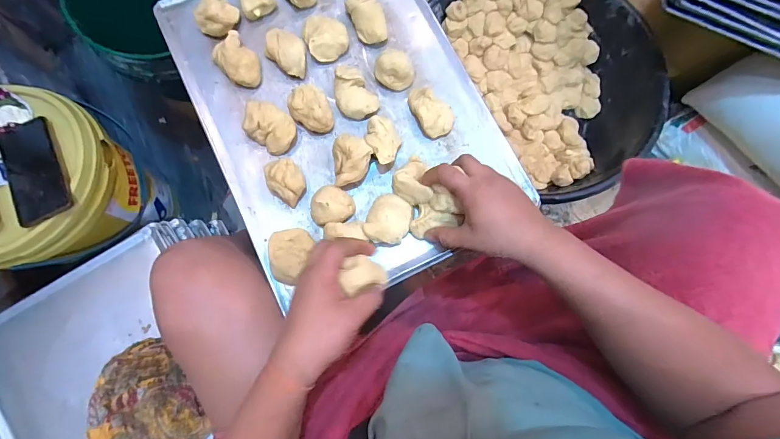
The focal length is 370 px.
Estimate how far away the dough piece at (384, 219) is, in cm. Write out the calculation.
Opposite edges: (388, 193), (388, 245)
True size ~ 5.9 cm
Size in pixels = 245 - 193 = 52 px
Depth = focal length * true size / size in pixels = 370 * 5.9 / 52 = 42.0 cm
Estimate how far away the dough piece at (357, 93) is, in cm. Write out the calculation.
Opposite edges: (336, 67), (369, 116)
True size ~ 7.4 cm
Size in pixels = sqrt((369 - 336)**2 + (116 - 67)**2) = 59 px
Depth = focal length * true size / size in pixels = 370 * 7.4 / 59 = 46.4 cm
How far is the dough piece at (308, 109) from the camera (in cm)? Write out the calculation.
Opposite edges: (311, 84), (311, 132)
True size ~ 5.9 cm
Size in pixels = 132 - 84 = 48 px
Depth = focal length * true size / size in pixels = 370 * 5.9 / 48 = 45.5 cm
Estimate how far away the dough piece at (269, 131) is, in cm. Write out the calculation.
Opposite edges: (245, 104), (295, 142)
True size ~ 7.5 cm
Size in pixels = sqrt((295 - 245)**2 + (142 - 104)**2) = 63 px
Depth = focal length * true size / size in pixels = 370 * 7.5 / 63 = 44.0 cm
